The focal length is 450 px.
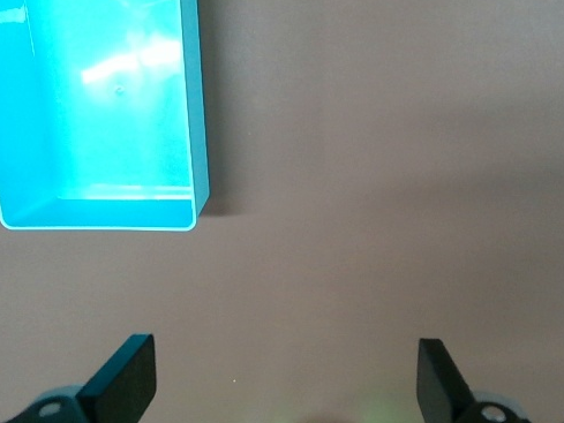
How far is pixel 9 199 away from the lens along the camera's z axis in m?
0.583

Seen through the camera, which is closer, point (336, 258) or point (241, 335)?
point (336, 258)

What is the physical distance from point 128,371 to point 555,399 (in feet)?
2.501

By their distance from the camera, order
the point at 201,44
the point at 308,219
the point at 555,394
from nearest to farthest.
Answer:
the point at 201,44
the point at 308,219
the point at 555,394

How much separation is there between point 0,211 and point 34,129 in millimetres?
121

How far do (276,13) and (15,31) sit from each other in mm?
333

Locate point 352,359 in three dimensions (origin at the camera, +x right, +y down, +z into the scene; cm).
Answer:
(10.9, 22.8, 69.1)

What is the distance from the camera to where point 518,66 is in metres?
0.544

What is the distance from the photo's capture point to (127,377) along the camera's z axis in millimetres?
136

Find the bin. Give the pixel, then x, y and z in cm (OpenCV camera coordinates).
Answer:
(85, 80), at (-26.2, -17.6, 61.0)

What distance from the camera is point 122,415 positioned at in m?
0.133

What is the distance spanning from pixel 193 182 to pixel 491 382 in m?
0.544

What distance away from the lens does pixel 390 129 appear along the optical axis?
0.584m

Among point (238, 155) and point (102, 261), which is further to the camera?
point (102, 261)

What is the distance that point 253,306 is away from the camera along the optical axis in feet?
2.232

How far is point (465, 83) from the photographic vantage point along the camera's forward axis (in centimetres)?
55.7

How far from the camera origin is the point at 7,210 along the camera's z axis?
1.895 feet

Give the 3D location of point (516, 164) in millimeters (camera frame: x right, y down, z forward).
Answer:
(317, -64, 579)
